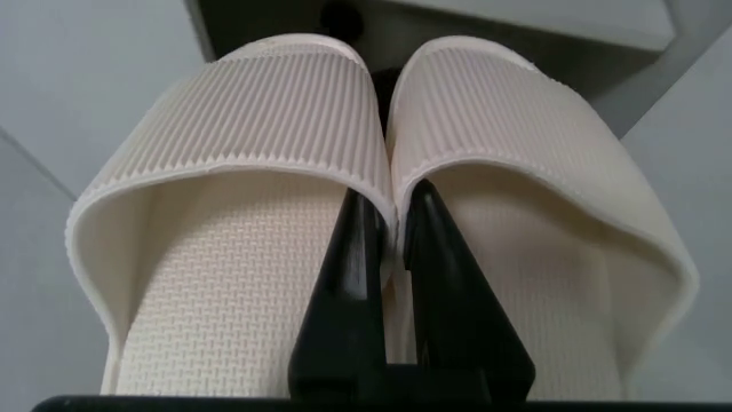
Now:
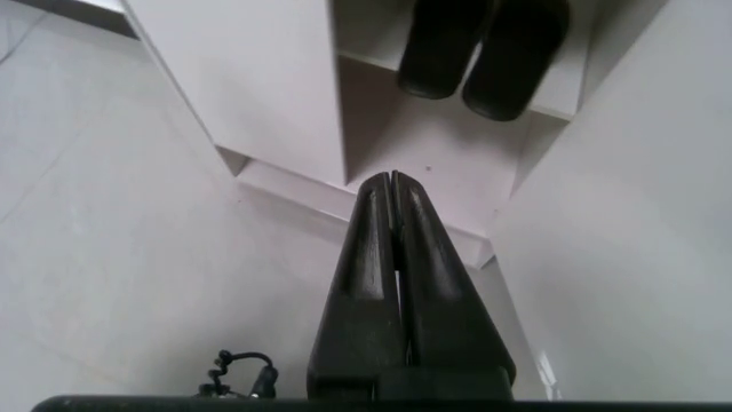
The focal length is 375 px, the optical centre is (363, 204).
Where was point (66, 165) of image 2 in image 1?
out of view
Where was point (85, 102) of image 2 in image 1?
out of view
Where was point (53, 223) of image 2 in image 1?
out of view
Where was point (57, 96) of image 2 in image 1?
out of view
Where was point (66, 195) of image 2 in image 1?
out of view
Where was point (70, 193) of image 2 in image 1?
out of view
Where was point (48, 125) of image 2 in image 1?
out of view
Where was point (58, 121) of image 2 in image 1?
out of view
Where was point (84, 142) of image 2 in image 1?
out of view
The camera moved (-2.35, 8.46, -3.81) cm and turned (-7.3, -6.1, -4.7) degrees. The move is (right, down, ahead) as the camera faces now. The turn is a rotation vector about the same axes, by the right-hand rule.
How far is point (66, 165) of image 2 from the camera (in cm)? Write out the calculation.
Same point in image 1: out of view, so can't triangulate
Depth ≈ 86.1 cm
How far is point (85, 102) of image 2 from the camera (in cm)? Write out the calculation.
Same point in image 1: out of view, so can't triangulate
Depth ≈ 94.5 cm
